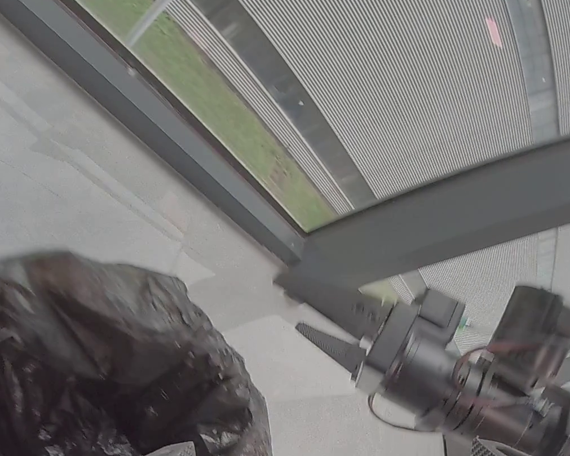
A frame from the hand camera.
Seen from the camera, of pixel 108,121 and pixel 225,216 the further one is pixel 225,216.
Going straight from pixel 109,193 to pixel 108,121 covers 5.1 inches.
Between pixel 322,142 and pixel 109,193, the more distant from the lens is pixel 322,142.
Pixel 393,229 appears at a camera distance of 20.0 inches.
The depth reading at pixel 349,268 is 20.5 inches.
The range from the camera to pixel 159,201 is 18.6 inches.
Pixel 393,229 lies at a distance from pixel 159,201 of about 15.8 inches.
